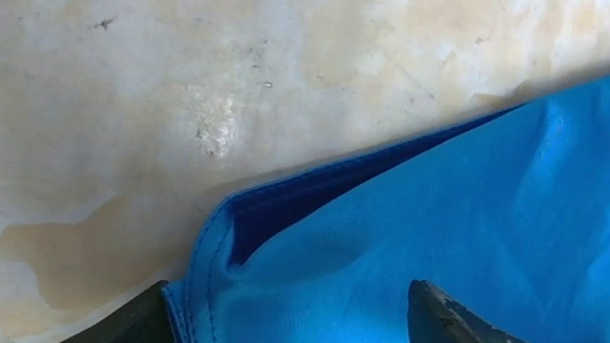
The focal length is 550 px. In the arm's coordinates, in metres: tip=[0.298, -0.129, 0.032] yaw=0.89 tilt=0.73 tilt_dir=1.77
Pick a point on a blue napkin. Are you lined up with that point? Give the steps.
Blue napkin: pixel (524, 208)
Going straight down, the gripper lands at: (263, 273)
Offset right in the image ~ 0.116 m
Offset up in the image ~ 0.003 m
Image right, in the arm's axes = (cos(yaw), sin(yaw)) = (cos(0.89), sin(0.89)) = (0.629, 0.777)
Image up, in the arm's axes = (-sin(yaw), cos(yaw)) = (-0.777, 0.629)
Move = offset right * image right + offset up * image up = 0.116 * (0.629, 0.777) + 0.003 * (-0.777, 0.629) = (0.071, 0.092) m
Target = tip + move = (0.298, -0.129) + (0.071, 0.092) = (0.369, -0.037) m
Length of the move = sqrt(0.071**2 + 0.092**2) = 0.116 m
Lined up (within 0.02 m)? 0.116 >= 0.02, so no
